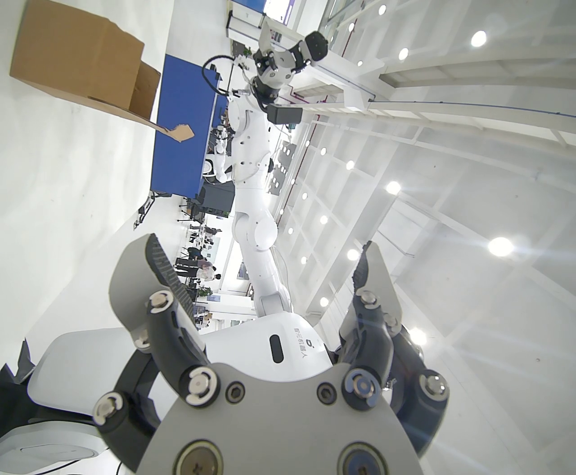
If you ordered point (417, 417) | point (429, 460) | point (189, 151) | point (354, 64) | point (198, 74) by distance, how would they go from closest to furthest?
1. point (417, 417)
2. point (198, 74)
3. point (189, 151)
4. point (429, 460)
5. point (354, 64)

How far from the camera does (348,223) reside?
613.9 centimetres

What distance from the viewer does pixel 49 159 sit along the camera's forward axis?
0.261 m

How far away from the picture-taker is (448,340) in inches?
137.77

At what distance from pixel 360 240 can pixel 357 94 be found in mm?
3932

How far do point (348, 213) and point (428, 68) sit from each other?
3572mm

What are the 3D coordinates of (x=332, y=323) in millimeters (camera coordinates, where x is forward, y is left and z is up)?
(5936, -1448, -2228)

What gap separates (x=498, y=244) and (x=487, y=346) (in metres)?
1.551

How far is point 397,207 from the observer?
4868 millimetres

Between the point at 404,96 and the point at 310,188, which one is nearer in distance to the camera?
the point at 404,96

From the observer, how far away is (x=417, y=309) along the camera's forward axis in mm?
4085

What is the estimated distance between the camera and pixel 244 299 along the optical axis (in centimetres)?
770.2

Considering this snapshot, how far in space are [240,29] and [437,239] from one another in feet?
21.707

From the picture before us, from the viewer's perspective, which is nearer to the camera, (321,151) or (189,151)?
(189,151)

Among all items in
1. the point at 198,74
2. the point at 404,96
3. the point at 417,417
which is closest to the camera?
the point at 417,417

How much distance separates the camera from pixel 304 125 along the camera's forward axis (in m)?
8.479

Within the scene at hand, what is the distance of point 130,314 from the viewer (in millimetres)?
81

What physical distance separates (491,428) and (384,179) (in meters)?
4.886

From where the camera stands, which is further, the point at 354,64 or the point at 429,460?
the point at 354,64

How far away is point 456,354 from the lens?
10.964 feet

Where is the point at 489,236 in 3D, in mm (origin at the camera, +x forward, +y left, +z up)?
(3255, -3342, 103)

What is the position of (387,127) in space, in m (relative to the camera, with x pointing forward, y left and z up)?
(5.470, -2.775, 2.999)

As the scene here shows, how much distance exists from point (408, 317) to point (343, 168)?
4606mm
